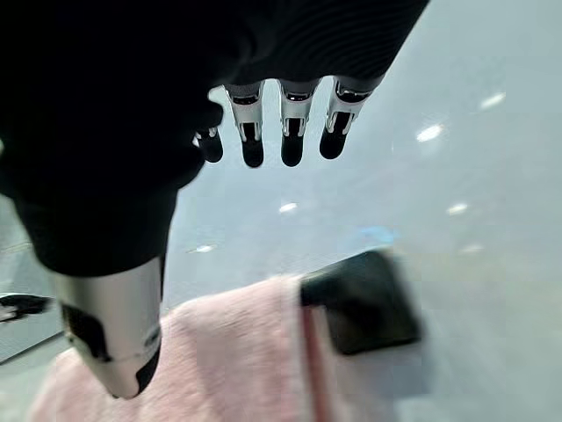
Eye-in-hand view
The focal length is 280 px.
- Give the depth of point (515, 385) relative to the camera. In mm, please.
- 154 mm.
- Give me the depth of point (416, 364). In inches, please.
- 7.3 in.
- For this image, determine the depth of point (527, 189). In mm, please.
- 195 mm.
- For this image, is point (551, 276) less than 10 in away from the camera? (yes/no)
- Yes.
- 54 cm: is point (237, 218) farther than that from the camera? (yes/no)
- No.
